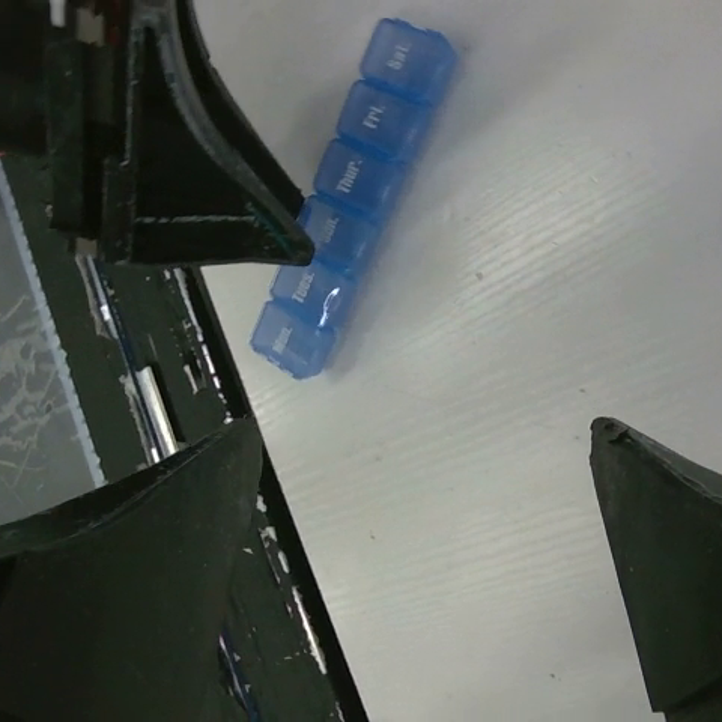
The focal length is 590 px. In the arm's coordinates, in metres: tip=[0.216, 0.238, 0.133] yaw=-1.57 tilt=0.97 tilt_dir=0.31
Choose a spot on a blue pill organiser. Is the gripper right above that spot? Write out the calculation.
Blue pill organiser: at (409, 60)
Going straight down, the gripper lands at: (537, 405)
Offset right in the picture ≈ -0.052 m
Offset up in the picture ≈ 0.155 m
Picture right, in the arm's axes = (cos(yaw), sin(yaw)) = (cos(-1.57), sin(-1.57)) = (0.001, -1.000)
Picture up, in the arm's axes = (-sin(yaw), cos(yaw)) = (1.000, 0.001)
Move = offset right × picture right + offset up × picture up = -0.052 × (0.001, -1.000) + 0.155 × (1.000, 0.001) = (0.155, 0.052) m
Goal = tip + move = (0.216, 0.238) + (0.155, 0.052) = (0.371, 0.290) m
Distance to move = √(0.155² + 0.052²) = 0.163 m
Lined up (within 0.02 m)? 0.163 ≥ 0.02, so no
